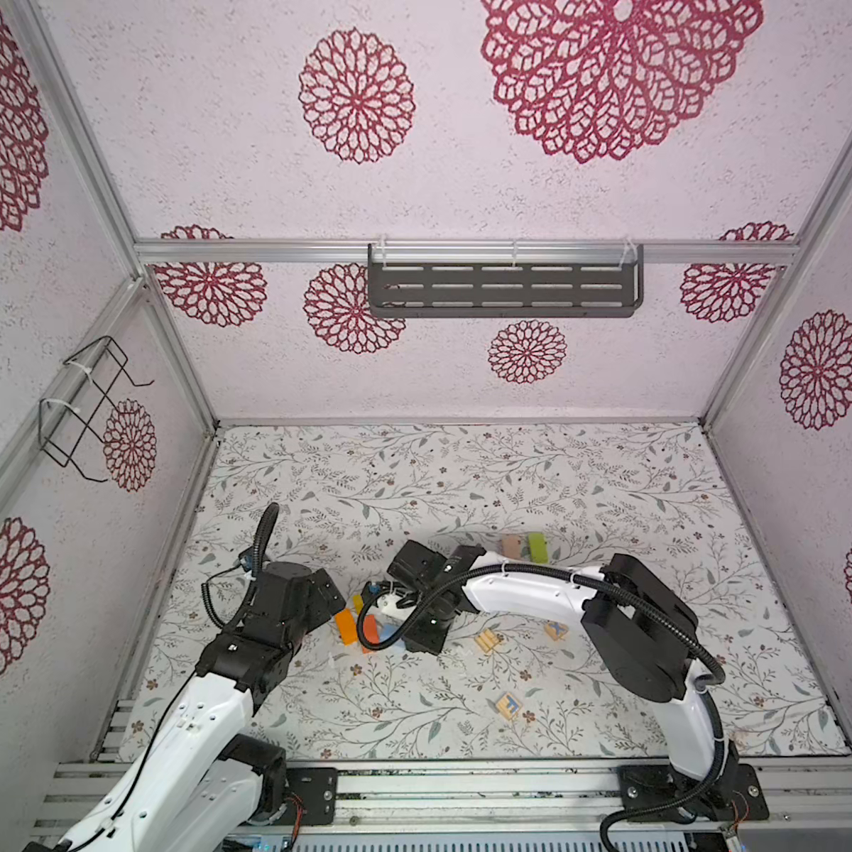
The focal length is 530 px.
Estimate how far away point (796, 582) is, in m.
1.017
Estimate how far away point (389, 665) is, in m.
0.881
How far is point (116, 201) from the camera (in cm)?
87.5
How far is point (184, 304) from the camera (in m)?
1.046
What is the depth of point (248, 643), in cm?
59.3
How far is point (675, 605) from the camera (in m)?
0.548
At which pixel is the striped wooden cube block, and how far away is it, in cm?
(485, 640), 89.3 cm
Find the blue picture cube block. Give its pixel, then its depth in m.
(508, 706), 0.825 m
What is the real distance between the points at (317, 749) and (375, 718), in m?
0.095
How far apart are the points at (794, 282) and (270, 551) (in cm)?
110.9
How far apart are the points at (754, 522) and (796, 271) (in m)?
0.499
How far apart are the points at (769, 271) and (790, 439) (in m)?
0.322
